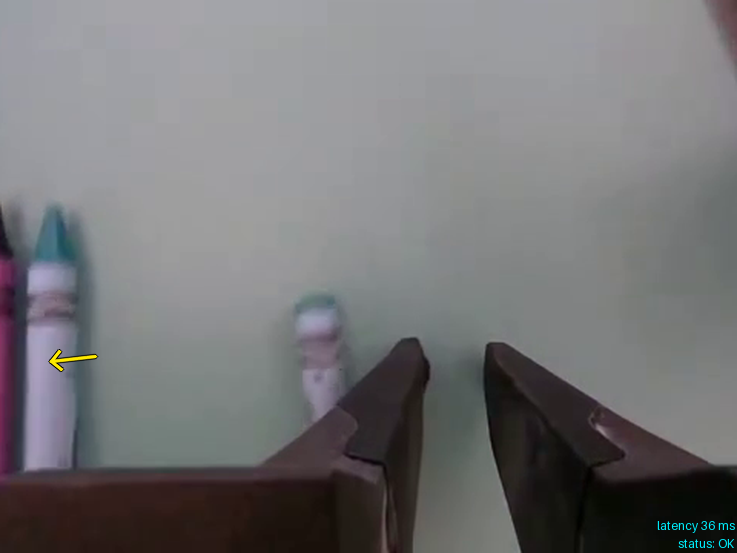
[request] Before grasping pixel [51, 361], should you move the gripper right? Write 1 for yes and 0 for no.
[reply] 0
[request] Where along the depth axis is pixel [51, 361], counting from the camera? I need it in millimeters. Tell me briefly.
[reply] Close to 104 millimetres.
